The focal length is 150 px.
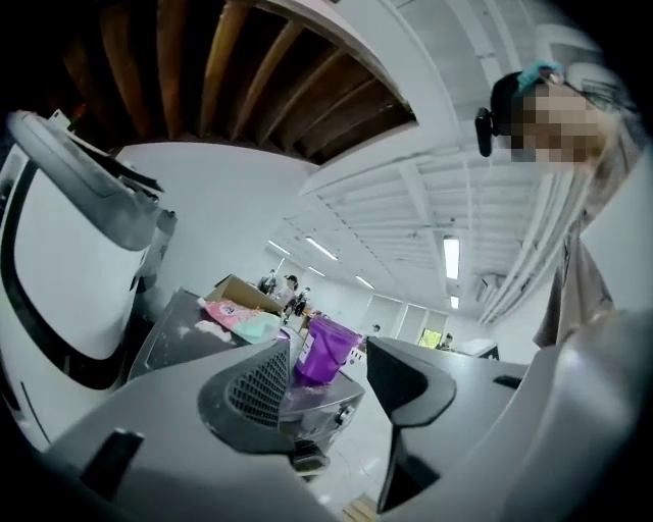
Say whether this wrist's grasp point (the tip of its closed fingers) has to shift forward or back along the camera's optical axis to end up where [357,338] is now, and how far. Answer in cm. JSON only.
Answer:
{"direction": "forward", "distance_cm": 33.4}

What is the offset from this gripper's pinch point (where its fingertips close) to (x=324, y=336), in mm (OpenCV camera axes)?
(-8, 152, 291)

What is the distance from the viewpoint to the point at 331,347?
392 mm

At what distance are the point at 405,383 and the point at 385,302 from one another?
597.5 cm

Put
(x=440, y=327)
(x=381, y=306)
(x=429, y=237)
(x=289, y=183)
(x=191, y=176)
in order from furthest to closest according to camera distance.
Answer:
1. (x=381, y=306)
2. (x=440, y=327)
3. (x=429, y=237)
4. (x=289, y=183)
5. (x=191, y=176)

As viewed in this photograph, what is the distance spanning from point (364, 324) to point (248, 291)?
5383 millimetres

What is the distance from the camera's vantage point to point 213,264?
1.23 meters

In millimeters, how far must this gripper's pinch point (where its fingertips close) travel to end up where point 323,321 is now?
381

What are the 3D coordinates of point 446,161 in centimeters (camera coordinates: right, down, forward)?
(114.4, -95.7, 107.7)

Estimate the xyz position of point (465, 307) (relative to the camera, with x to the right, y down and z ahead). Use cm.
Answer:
(394.0, 125.5, 334.9)

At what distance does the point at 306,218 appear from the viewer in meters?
3.33

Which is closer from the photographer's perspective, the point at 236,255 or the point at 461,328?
the point at 236,255

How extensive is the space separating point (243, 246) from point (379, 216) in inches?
77.77

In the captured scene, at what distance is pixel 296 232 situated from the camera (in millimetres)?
4253

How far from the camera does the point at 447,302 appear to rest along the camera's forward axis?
3.57 meters

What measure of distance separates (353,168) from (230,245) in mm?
1445

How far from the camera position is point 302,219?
3489mm

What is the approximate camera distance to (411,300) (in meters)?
4.92

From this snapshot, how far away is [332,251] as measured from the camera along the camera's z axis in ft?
14.74

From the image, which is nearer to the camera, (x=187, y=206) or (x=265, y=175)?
(x=187, y=206)

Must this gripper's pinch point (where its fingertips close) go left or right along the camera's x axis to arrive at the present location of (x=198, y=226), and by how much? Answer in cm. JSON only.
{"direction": "left", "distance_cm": 109.2}

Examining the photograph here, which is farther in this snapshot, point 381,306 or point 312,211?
point 381,306

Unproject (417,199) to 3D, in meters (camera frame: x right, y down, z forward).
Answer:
(1.000, -0.686, 1.450)

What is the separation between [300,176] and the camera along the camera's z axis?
1665 mm

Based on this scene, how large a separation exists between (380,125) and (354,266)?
4.07m

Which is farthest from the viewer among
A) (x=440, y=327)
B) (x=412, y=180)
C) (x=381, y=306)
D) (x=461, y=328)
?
(x=381, y=306)

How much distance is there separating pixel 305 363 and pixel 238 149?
1.74 meters
